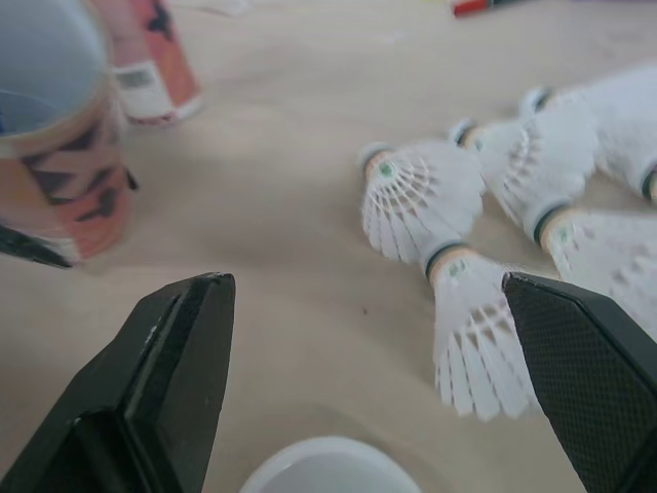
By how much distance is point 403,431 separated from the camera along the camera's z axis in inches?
5.79

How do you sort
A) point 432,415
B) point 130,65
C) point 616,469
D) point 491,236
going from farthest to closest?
point 130,65 > point 491,236 > point 432,415 > point 616,469

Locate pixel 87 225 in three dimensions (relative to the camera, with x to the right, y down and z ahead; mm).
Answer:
(-128, -11, 213)

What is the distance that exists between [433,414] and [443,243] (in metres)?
0.081

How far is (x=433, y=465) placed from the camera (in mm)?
137

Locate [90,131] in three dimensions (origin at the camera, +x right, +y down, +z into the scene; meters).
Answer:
(-0.108, -0.052, 0.182)

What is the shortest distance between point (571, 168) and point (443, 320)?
0.418 ft

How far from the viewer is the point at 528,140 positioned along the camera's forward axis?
232mm

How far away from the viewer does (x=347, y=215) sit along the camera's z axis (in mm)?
234

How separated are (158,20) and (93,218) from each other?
17.8 cm

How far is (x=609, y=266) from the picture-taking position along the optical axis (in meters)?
0.173

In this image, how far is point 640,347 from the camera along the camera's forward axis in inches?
2.48

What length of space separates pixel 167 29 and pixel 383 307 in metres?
0.276

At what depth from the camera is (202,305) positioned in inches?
2.96

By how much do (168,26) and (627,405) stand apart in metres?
0.360

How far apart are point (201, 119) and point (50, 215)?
18.6cm

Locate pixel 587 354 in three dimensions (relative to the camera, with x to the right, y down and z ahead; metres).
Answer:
(0.045, 0.019, 0.069)

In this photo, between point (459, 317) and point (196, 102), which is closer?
point (459, 317)

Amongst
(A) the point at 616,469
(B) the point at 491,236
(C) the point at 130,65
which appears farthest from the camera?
(C) the point at 130,65

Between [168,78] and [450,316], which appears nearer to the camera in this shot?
[450,316]

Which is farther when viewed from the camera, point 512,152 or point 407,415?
point 512,152

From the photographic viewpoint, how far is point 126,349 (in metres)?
0.062

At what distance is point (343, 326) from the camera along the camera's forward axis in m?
0.182
